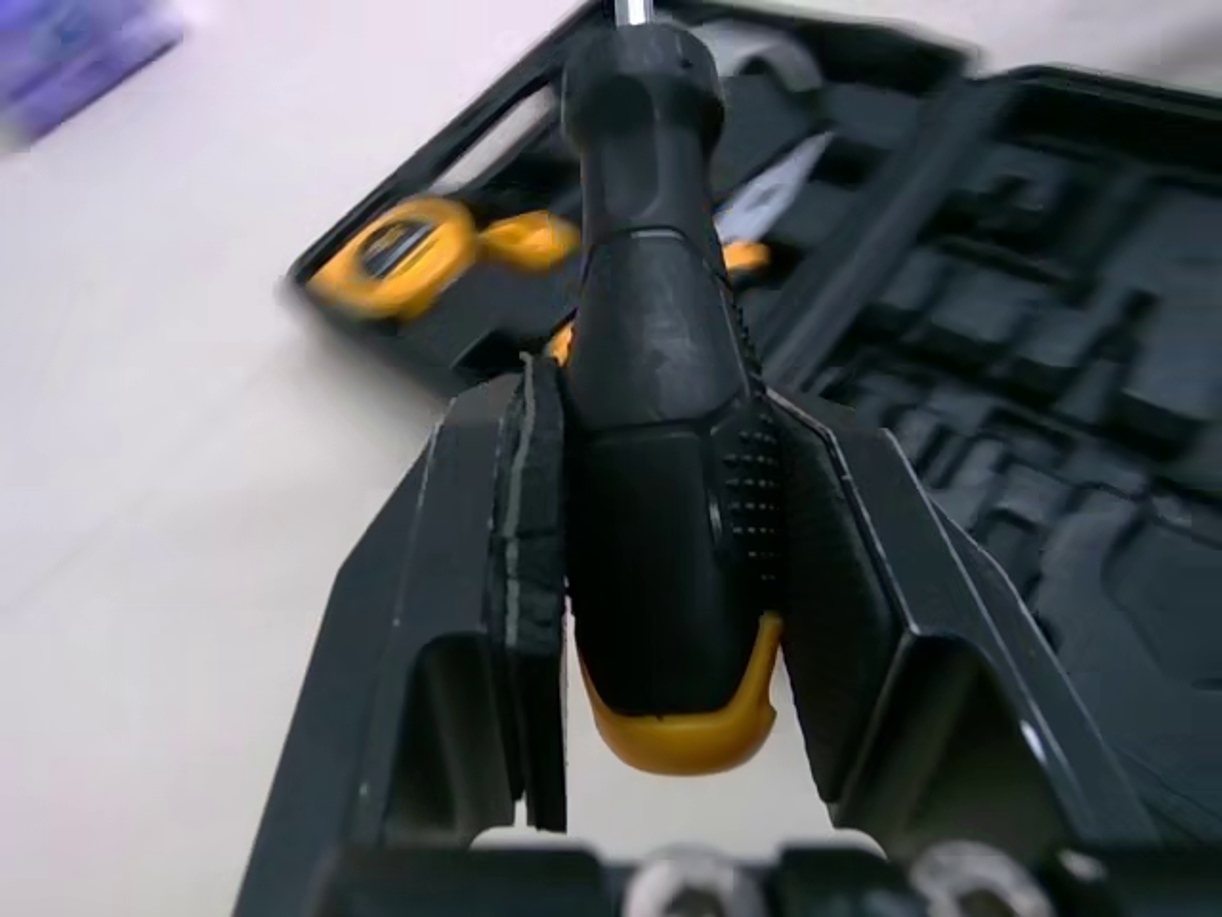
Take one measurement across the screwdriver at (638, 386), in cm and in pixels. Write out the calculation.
Actual size ~ 2.2 cm
Edge pixels: (564, 389), (759, 383)
Apparent size = sqrt((759 - 564)**2 + (389 - 383)**2) = 195 px
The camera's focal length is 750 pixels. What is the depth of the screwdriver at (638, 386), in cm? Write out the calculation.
Depth = focal length * actual size / apparent size = 750 * 2.2 / 195 = 8.5 cm
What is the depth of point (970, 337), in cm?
22.2
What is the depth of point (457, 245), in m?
0.29
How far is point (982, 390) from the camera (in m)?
0.22
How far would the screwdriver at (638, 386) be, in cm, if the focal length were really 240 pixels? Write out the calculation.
Depth = focal length * actual size / apparent size = 240 * 2.2 / 195 = 2.7 cm
